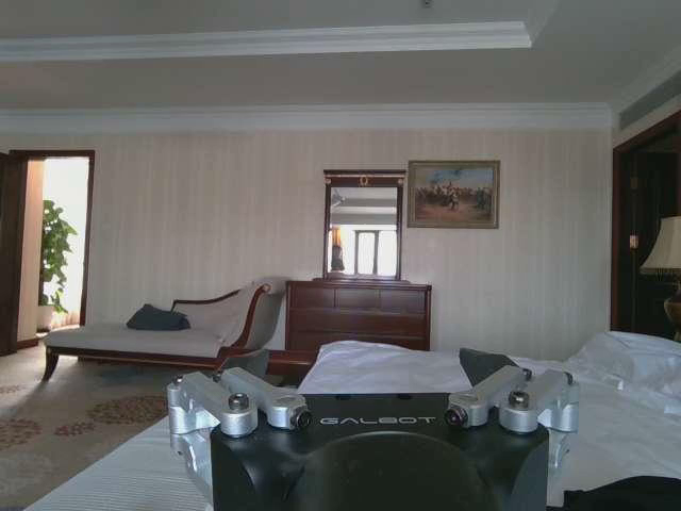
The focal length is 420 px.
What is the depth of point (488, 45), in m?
2.67
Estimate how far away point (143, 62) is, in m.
2.99
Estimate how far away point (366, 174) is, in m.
3.60
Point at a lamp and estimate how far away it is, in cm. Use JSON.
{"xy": [663, 263], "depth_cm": 221.3}
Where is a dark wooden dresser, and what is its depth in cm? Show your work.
Position in the image: (327, 311)
Endpoints: (286, 316), (429, 316)
Span in the image = 429 − 286 = 143 px
True span ≈ 108.6 cm
Depth = focal length × true span ÷ span in the image = 420 × 108.6 ÷ 143 = 319.0 cm
